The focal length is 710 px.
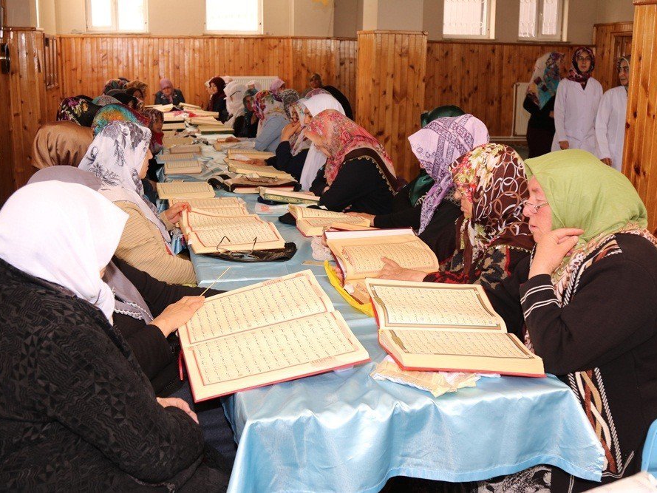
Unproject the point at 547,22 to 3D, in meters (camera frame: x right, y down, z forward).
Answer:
(3.94, -4.02, 12.77)

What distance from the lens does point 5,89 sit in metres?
7.37

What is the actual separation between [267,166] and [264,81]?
304 inches

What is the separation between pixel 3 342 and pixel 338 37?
12.0 metres

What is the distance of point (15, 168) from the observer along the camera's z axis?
770 centimetres

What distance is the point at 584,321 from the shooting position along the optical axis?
1.72 meters

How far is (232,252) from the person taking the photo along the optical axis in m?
2.80

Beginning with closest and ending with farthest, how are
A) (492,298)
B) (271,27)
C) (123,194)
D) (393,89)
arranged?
(492,298) < (123,194) < (393,89) < (271,27)

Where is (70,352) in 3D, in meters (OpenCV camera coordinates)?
(-0.50, 0.21, 1.37)

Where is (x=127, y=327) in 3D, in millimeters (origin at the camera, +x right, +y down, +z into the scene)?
(-597, 241, 2095)

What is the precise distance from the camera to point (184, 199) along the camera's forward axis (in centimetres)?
397

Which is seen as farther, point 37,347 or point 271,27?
point 271,27

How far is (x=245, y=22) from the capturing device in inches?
511

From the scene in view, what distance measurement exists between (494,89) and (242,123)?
618cm

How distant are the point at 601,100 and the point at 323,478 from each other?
5561 millimetres

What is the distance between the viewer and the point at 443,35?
40.8 ft

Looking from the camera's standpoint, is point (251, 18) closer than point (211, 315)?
No

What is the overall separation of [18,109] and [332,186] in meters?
5.15

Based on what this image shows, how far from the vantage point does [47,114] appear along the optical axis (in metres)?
8.90

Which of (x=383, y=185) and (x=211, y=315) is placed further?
(x=383, y=185)

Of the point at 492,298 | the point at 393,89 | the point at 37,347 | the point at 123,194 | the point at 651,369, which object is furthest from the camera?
the point at 393,89

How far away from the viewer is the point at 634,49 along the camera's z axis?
11.6 ft

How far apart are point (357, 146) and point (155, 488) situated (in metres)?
2.93
